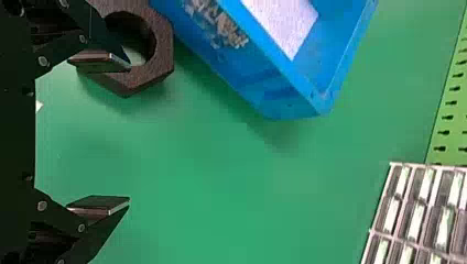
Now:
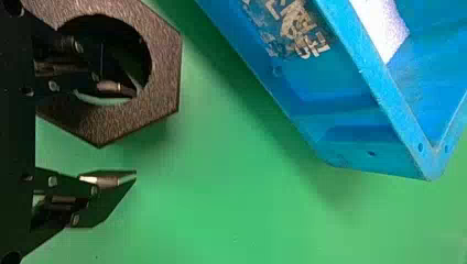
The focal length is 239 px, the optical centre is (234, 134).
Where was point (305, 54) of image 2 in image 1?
[236, 45]
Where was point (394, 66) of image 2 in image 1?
[308, 42]
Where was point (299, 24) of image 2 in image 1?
[228, 27]
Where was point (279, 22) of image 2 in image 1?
[215, 26]
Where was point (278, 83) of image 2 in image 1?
[223, 66]
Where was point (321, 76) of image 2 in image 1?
[249, 58]
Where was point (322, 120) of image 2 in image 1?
[256, 88]
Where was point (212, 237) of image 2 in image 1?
[195, 179]
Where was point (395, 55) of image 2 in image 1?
[309, 33]
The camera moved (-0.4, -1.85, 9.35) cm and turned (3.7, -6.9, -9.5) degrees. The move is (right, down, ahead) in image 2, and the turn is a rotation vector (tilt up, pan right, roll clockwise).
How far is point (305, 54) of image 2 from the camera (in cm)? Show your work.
Same point in image 1: (236, 45)
Lens distortion: small
With the camera's turn undone = (236, 45) rotated by (-3.7, 6.9, 9.5) degrees = (278, 65)
Disparity in x = 278 - 305 = -27 px
Pixels from centre = 278 - 234 = 44 px
Depth = (focal length * move right - pixels from centre * move ahead) / disparity = (239 * (-0.4) - 44 * 9.35) / (-27) = (-95.6 - 411.4) / (-27) = -507 / (-27) = 18.8 cm
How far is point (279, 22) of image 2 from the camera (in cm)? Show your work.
Same point in image 1: (215, 26)
Lens distortion: small
With the camera's turn undone = (215, 26) rotated by (-3.7, 6.9, 9.5) degrees = (260, 45)
Disparity in y = 45 - 22 = 23 px
Pixels from centre = 45 - 134 = -89 px
Depth = (focal length * move down - pixels from centre * move ahead) / disparity = (239 * (-1.85) - (-89) * 9.35) / 23 = (-442.15 - (-832.15)) / 23 = 390 / 23 = 17.0 cm
